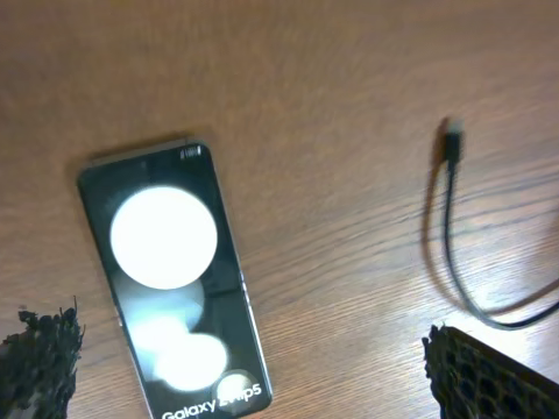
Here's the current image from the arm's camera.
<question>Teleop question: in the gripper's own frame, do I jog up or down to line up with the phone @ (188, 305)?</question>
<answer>Down.</answer>
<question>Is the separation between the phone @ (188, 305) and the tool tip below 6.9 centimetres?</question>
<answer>No.</answer>
